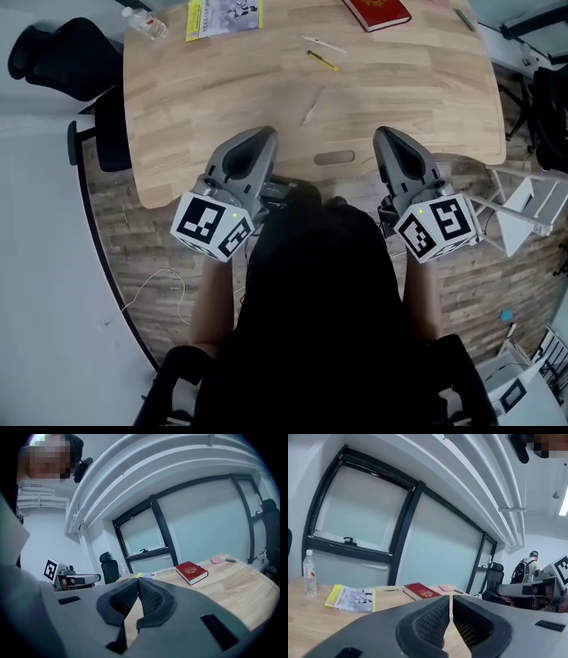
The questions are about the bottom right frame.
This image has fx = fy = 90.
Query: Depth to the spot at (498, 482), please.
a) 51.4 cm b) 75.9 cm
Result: b) 75.9 cm
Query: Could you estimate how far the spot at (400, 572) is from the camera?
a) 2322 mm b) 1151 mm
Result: b) 1151 mm
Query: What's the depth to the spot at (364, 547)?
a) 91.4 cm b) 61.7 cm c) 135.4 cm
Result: a) 91.4 cm
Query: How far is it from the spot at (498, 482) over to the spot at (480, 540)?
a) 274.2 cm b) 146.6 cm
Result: b) 146.6 cm
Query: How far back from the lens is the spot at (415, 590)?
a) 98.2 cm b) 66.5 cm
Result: b) 66.5 cm
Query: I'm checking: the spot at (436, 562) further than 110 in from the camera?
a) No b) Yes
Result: a) No
